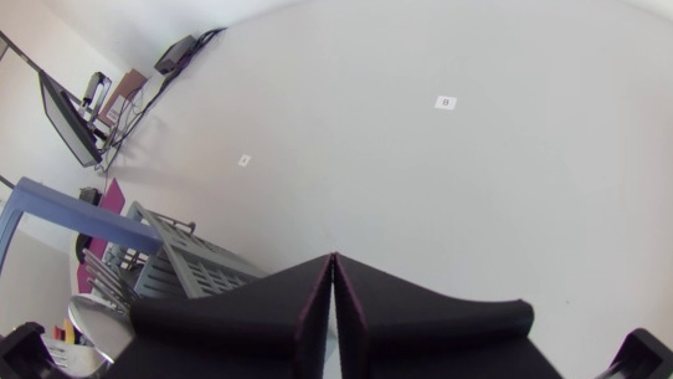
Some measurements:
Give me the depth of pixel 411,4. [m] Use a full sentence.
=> In camera coordinates, pixel 411,4 has a depth of 0.325 m.
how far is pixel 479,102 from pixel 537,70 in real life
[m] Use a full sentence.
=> Measured point to point, pixel 537,70 and pixel 479,102 are 0.073 m apart.
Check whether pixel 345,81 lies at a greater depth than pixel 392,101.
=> yes
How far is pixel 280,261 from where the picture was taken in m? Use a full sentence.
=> Relative to the camera, pixel 280,261 sits at a depth of 0.237 m.
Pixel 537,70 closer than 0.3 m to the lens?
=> yes
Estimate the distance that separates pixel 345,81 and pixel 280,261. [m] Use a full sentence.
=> The estimated distance from pixel 280,261 to pixel 345,81 is 0.207 m.
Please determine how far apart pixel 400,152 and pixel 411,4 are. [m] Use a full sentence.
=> Going straight from pixel 400,152 to pixel 411,4 covers 0.254 m.
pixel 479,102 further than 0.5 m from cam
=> no
